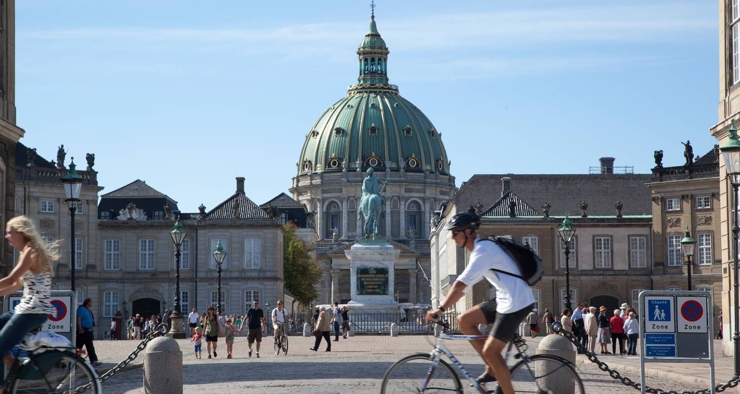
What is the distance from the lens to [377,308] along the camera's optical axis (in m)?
62.8

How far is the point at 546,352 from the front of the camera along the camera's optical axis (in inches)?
624

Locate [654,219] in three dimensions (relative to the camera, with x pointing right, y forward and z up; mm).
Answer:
(16344, 73125, -1318)

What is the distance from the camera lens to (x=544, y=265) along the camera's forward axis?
74750mm

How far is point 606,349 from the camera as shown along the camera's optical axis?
36406mm

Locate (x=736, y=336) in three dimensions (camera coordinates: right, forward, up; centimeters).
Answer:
(572, 1986, -218)

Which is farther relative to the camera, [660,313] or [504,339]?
[660,313]

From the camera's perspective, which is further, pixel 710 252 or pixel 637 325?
pixel 710 252

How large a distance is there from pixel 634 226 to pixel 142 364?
52670 millimetres

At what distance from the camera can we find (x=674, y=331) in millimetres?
17734

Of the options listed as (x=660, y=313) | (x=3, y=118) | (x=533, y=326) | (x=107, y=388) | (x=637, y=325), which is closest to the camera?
(x=660, y=313)

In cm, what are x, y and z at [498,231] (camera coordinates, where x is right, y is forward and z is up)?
(770, 7625, -208)

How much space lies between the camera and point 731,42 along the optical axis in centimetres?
3019

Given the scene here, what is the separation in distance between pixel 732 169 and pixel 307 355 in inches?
615

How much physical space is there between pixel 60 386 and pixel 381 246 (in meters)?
53.1

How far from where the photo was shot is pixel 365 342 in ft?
154

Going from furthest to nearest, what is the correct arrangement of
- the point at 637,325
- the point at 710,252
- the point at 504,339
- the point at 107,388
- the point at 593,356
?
the point at 710,252, the point at 637,325, the point at 107,388, the point at 593,356, the point at 504,339

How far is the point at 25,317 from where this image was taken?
37.5 ft

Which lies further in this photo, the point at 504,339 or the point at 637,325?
the point at 637,325

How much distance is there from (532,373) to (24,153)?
6658cm

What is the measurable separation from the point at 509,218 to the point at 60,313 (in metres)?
59.4

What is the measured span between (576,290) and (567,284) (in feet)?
121

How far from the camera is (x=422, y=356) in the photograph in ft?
36.5
